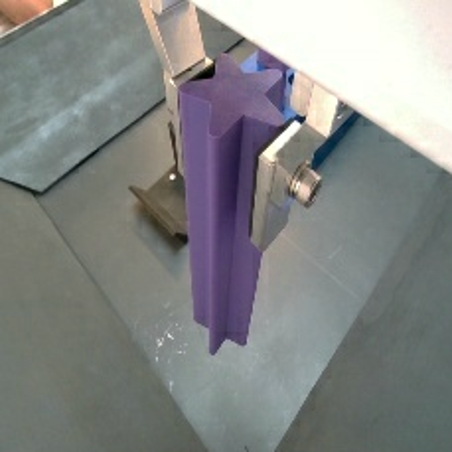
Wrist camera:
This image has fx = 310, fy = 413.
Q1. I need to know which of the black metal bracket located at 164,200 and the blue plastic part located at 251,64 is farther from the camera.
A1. the blue plastic part

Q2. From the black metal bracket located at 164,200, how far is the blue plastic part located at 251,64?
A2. 11.5 inches

